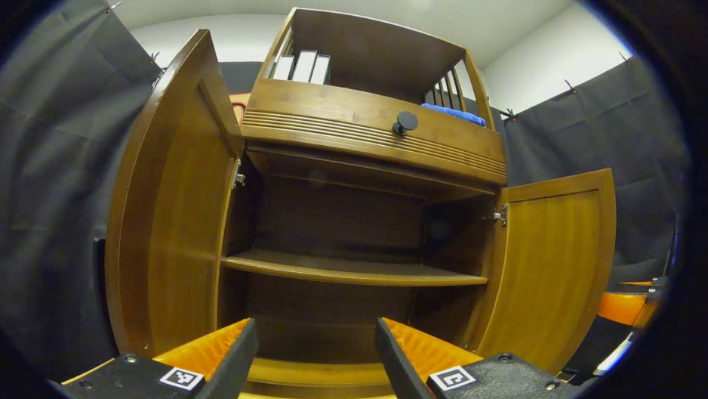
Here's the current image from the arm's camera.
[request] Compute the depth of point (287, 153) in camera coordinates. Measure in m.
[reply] 0.199 m.
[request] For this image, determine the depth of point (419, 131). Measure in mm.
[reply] 215 mm.
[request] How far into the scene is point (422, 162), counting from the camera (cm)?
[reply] 21.2 cm.
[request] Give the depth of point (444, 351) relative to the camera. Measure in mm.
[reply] 83 mm.
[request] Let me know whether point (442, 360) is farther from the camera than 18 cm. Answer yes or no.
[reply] No.
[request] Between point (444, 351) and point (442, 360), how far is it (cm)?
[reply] 0.8 cm.
